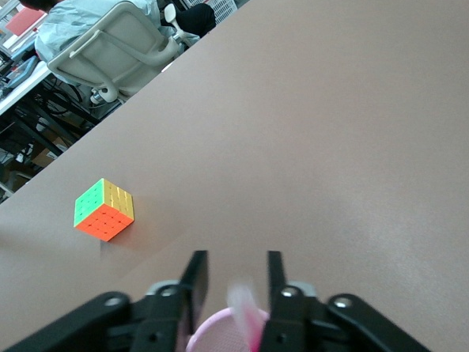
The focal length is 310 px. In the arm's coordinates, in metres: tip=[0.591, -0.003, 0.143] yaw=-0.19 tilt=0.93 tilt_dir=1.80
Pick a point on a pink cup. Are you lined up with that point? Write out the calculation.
Pink cup: at (229, 332)
Where the gripper would land if lowered vertically: (324, 335)
Gap right in the image ≈ -0.050 m
Gap up in the image ≈ -0.006 m
Image right, in the arm's axes = (cos(yaw), sin(yaw)) = (cos(-0.19), sin(-0.19)) = (0.982, -0.189)
Image up, in the arm's axes = (-sin(yaw), cos(yaw)) = (0.189, 0.982)
Move = gap right × image right + gap up × image up = -0.050 × (0.982, -0.189) + (-0.006) × (0.189, 0.982) = (-0.050, 0.004) m
New position = tip + move = (0.591, -0.003) + (-0.050, 0.004) = (0.541, 0.001) m
Distance to move = √((-0.050)² + 0.004²) = 0.050 m
Lined up (within 0.02 m)? 0.050 ≥ 0.02, so no
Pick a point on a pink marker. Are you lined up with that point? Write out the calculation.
Pink marker: at (247, 313)
Where the gripper would land if lowered vertically: (324, 335)
Gap right in the image ≈ -0.022 m
Gap up in the image ≈ -0.002 m
Image right, in the arm's axes = (cos(yaw), sin(yaw)) = (cos(-0.19), sin(-0.19)) = (0.982, -0.189)
Image up, in the arm's axes = (-sin(yaw), cos(yaw)) = (0.189, 0.982)
Move = gap right × image right + gap up × image up = -0.022 × (0.982, -0.189) + (-0.002) × (0.189, 0.982) = (-0.022, 0.002) m
New position = tip + move = (0.591, -0.003) + (-0.022, 0.002) = (0.569, -0.001) m
Distance to move = √((-0.022)² + 0.002²) = 0.022 m
Lined up (within 0.02 m)? 0.022 ≥ 0.02, so no
